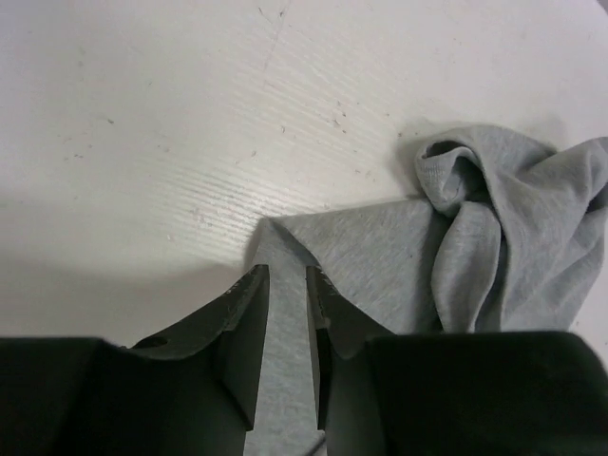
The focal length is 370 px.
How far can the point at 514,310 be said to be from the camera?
0.741ft

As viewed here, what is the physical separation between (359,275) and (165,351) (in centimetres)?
14.9

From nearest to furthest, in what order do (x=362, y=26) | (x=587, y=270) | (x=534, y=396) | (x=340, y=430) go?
(x=534, y=396) → (x=340, y=430) → (x=362, y=26) → (x=587, y=270)

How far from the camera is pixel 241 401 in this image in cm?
10.1

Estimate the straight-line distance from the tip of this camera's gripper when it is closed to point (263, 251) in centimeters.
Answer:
3.1

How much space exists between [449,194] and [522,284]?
0.240 feet

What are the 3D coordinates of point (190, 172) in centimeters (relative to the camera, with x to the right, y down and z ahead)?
(-4.7, -2.7, 16.2)

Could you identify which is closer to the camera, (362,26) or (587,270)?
(362,26)

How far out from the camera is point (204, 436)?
0.069 m

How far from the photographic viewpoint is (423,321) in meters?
0.225

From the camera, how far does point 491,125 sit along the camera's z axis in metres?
0.248

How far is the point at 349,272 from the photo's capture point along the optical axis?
0.656 feet

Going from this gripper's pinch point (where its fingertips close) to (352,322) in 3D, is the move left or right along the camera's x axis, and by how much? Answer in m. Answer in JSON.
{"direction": "right", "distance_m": 0.018}

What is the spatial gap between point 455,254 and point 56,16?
0.220m

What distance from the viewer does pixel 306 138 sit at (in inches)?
7.38

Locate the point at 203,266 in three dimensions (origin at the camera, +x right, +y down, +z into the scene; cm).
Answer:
(-4.2, 1.5, 16.6)

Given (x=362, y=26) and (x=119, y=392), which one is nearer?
(x=119, y=392)

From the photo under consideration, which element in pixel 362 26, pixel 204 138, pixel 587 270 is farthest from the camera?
pixel 587 270

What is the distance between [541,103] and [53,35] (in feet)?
1.015

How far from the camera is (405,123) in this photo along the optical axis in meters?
0.216

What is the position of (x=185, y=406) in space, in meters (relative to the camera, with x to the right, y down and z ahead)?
(-0.017, 0.026, 0.056)

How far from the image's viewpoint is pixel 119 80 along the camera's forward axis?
0.149m

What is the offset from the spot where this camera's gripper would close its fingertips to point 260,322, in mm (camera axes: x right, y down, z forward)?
(-9, 17, -11)

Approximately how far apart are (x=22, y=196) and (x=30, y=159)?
0.046 feet

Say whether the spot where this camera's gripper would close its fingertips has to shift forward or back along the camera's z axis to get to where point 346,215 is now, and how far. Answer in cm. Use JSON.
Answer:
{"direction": "forward", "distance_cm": 4.9}

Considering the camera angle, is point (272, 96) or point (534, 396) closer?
point (534, 396)

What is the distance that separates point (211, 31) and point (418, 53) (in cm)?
12.5
